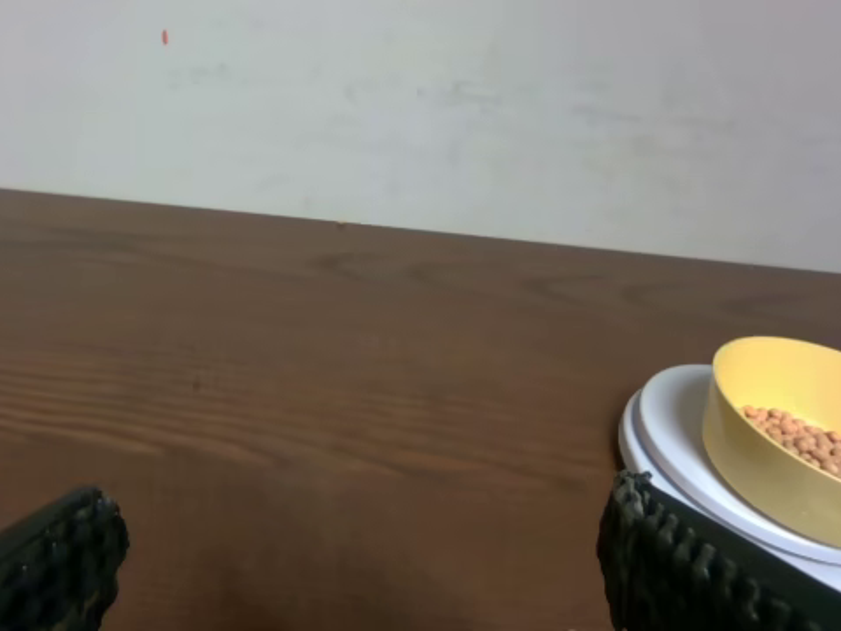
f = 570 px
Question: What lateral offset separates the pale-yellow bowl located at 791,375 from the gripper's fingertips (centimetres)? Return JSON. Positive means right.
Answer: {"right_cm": 24.5}

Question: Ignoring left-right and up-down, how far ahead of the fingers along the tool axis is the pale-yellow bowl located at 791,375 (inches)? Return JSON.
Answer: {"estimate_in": 8.1}

